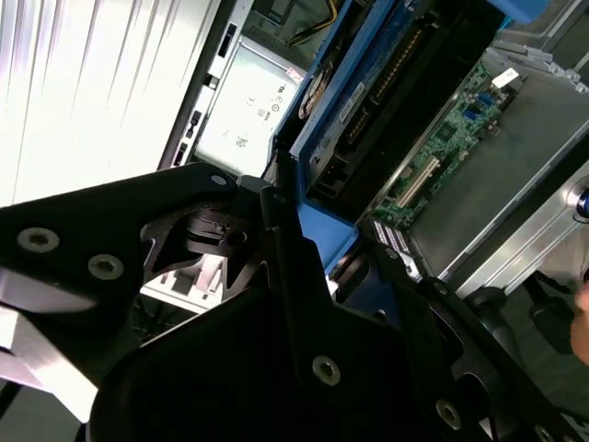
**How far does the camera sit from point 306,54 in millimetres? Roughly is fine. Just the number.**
425

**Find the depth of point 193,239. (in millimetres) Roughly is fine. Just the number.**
105

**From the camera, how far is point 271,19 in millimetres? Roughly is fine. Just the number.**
423

